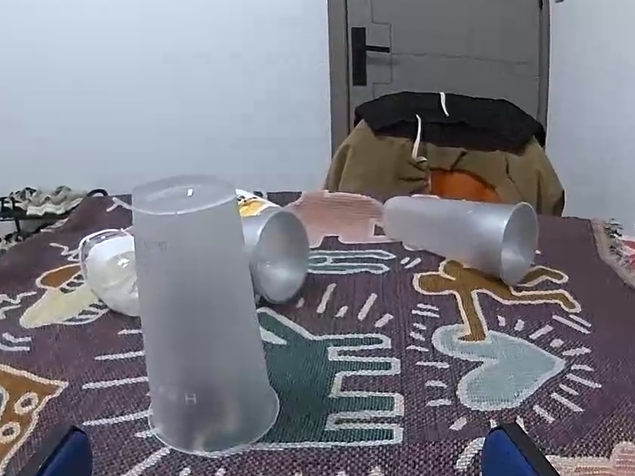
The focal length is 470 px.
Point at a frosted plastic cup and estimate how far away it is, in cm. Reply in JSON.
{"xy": [208, 380], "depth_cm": 25.6}
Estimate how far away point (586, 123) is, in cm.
124.8
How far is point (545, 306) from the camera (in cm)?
41.1
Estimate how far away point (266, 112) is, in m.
1.79
